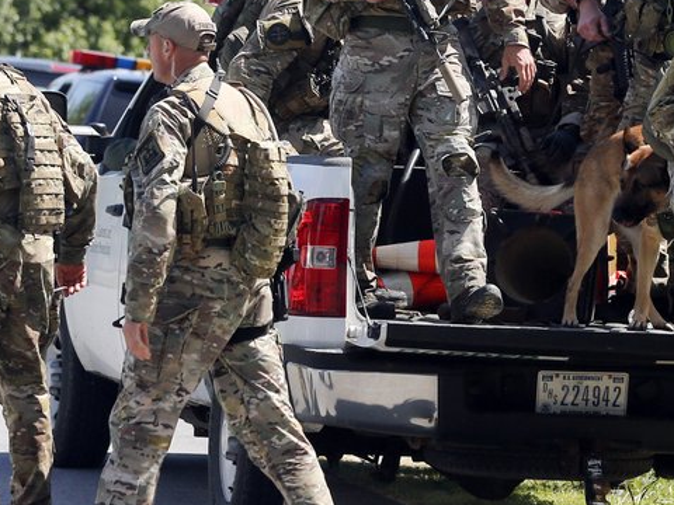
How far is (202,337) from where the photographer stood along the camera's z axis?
13.3 meters

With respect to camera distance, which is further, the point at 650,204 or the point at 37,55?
the point at 37,55

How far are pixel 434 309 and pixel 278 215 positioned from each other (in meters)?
3.16

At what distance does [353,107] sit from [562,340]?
2253 millimetres

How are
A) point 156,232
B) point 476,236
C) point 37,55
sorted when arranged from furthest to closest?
point 37,55 → point 476,236 → point 156,232

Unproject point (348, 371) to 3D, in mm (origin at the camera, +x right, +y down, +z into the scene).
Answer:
(40, 399, 14087)

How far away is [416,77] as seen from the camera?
16.0 meters

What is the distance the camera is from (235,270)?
13.4 m

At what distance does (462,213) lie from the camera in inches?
603

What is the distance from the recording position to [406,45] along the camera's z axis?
16.1 meters

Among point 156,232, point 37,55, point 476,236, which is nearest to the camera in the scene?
point 156,232

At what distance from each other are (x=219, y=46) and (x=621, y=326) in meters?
4.81

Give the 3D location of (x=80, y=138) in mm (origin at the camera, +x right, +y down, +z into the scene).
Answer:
(-1270, -568, 20773)

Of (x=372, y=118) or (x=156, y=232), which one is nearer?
(x=156, y=232)

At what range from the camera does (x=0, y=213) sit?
1558 cm

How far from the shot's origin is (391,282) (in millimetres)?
16440

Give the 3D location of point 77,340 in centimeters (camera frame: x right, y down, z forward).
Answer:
(-120, 41, 1950)

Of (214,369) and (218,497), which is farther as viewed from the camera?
(218,497)

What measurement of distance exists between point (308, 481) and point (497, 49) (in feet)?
13.7

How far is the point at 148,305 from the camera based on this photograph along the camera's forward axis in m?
13.0

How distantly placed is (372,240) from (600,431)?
5.52ft

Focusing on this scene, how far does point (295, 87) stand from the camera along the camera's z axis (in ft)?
60.9

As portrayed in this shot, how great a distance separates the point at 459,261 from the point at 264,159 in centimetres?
192
